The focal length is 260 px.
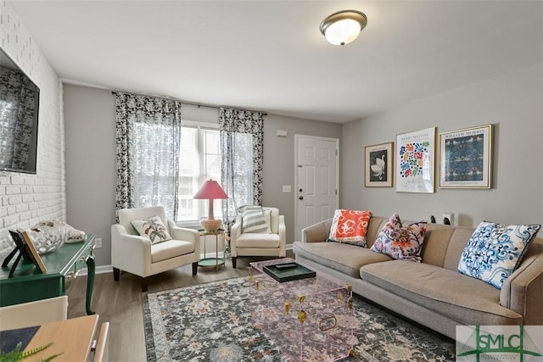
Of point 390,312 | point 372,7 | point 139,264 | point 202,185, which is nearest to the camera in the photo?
point 372,7

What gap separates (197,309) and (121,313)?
2.14 feet

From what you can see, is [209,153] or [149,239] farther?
[209,153]

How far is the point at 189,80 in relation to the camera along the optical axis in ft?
10.3

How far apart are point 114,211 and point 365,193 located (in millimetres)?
4018

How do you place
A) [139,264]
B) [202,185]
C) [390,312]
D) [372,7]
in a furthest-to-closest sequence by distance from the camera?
[202,185]
[139,264]
[390,312]
[372,7]

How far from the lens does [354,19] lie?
1893 mm

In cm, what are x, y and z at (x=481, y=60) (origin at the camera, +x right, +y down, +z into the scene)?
(209, -120, 262)

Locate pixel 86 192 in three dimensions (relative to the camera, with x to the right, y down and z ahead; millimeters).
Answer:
(-2360, 140, 3344)

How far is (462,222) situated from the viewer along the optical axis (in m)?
3.36

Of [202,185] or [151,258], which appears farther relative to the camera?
[202,185]

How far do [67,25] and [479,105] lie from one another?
14.0 feet

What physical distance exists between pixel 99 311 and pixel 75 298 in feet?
1.67

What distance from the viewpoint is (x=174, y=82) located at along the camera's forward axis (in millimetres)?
3193

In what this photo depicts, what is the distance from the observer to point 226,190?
4172 millimetres

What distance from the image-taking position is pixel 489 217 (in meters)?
3.10

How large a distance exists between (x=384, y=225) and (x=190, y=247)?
89.3 inches

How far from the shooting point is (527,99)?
2.78m

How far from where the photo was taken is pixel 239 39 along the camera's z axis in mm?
2248

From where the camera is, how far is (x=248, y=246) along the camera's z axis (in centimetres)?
359

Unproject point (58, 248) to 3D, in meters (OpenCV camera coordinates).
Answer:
(-1.61, 0.51, 1.98)

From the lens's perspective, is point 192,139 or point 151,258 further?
point 192,139

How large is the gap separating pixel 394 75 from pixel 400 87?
0.45 metres
